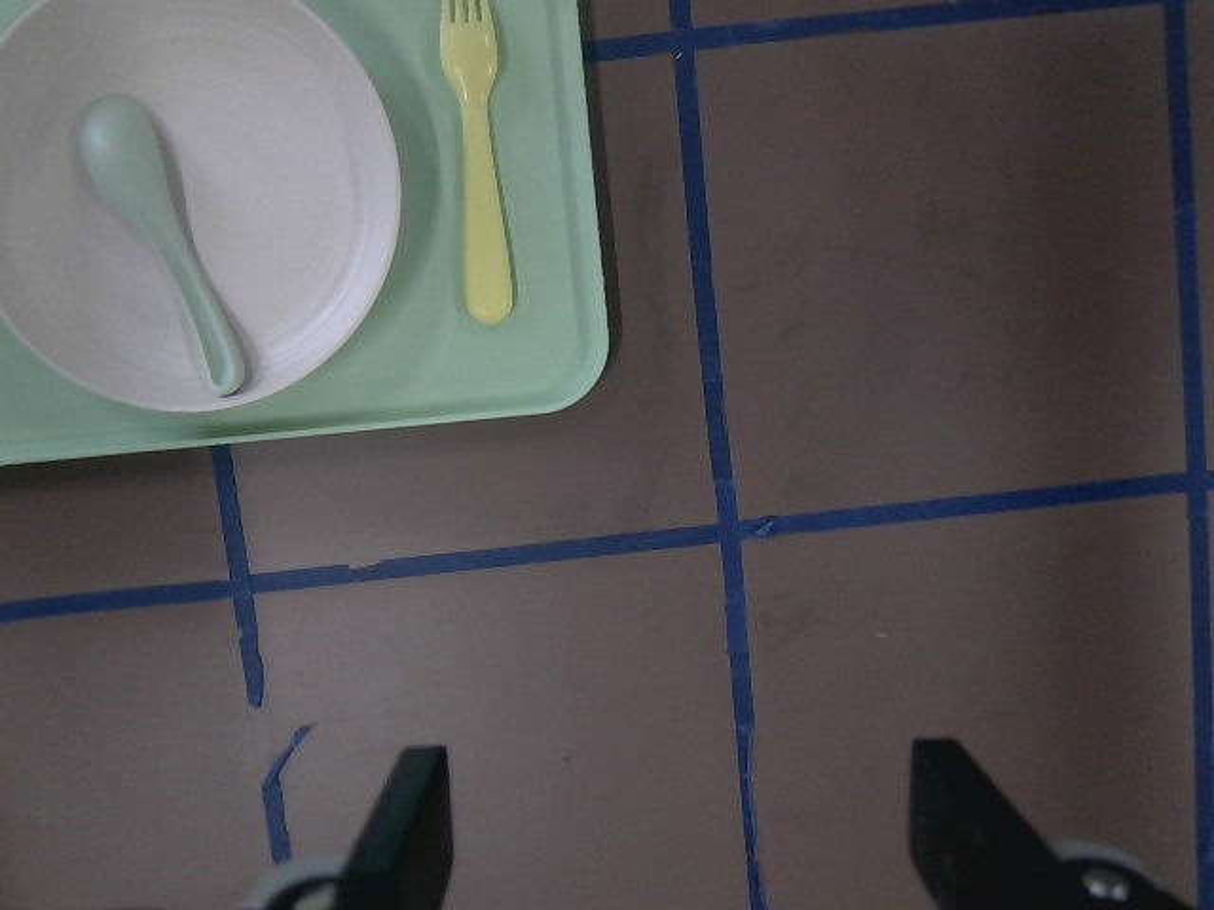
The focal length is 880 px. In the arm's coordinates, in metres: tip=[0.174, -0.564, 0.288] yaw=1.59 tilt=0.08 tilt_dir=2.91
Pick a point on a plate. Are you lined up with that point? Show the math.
Plate: pixel (272, 122)
Going straight down, the gripper lands at: (629, 556)
Error right in the picture ≈ -0.166 m
Error up in the picture ≈ 0.213 m
Picture right, in the arm's axes = (cos(yaw), sin(yaw)) = (cos(1.59), sin(1.59)) = (-0.019, 1.000)
Picture up, in the arm's axes = (-sin(yaw), cos(yaw)) = (-1.000, -0.019)
Move = error right · picture right + error up · picture up = -0.166 · (-0.019, 1.000) + 0.213 · (-1.000, -0.019) = (-0.210, -0.170) m
Goal = tip + move = (0.174, -0.564) + (-0.210, -0.170) = (-0.036, -0.734) m
Distance to move = √((-0.210)² + (-0.170)²) = 0.270 m
Lined up (within 0.02 m)? 0.270 ≥ 0.02, so no
